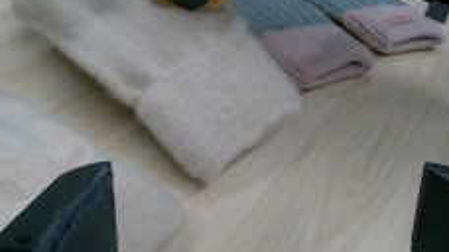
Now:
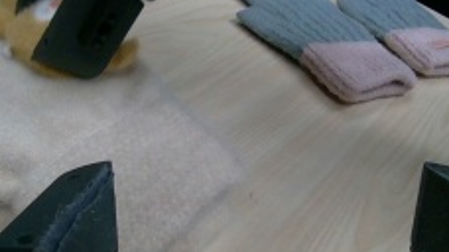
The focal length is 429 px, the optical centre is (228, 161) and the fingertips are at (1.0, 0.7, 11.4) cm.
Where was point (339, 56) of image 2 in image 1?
[293, 42]
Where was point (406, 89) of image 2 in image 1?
[365, 69]
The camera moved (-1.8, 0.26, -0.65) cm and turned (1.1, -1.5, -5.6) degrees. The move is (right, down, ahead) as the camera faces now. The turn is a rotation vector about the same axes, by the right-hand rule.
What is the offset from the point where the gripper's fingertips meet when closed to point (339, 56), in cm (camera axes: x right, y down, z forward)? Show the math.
In image 1: (293, 42)
Lens distortion: small
Corrected for the turn = (293, 42) rotated by (-1.1, 1.5, 5.6) degrees = (315, 58)
Parallax in x = 315 - 339 = -24 px
Pixels from centre = 315 - 228 = 87 px
Depth = (focal length · move right - pixels from centre · move ahead) / parallax = (429 · (-1.8) - 87 · (-0.65)) / (-24) = (-772.2 - (-56.55)) / (-24) = -715.65 / (-24) = 29.8 cm
Right of the camera = (x - centre x) · depth / focal length = (339 - 228) · 29.8 / 429 = 7.7 cm
Down from the camera = (y - centre y) · depth / focal length = (56 - 161) · 29.8 / 429 = -7.3 cm
Offset = (right, down, depth) - fingertips = (7.7, -7.3, 29.8) - (1.0, 0.7, 11.4) = (6.7, -8.0, 18.4) cm
Between the fingers? no
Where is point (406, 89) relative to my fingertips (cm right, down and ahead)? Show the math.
In image 1: (365, 69)
Lens distortion: small
Corrected for the turn = (365, 69) rotated by (-1.1, 1.5, 5.6) degrees = (385, 91)
Parallax in x = 385 - 406 = -21 px
Pixels from centre = 385 - 228 = 157 px
Depth = (focal length · move right - pixels from centre · move ahead) / parallax = (429 · (-1.8) - 157 · (-0.65)) / (-21) = (-772.2 - (-102.05)) / (-21) = -670.15 / (-21) = 31.9 cm
Right of the camera = (x - centre x) · depth / focal length = (406 - 228) · 31.9 / 429 = 13.2 cm
Down from the camera = (y - centre y) · depth / focal length = (89 - 161) · 31.9 / 429 = -5.4 cm
Offset = (right, down, depth) - fingertips = (13.2, -5.4, 31.9) - (1.0, 0.7, 11.4) = (12.2, -6.1, 20.5) cm
Between the fingers? no
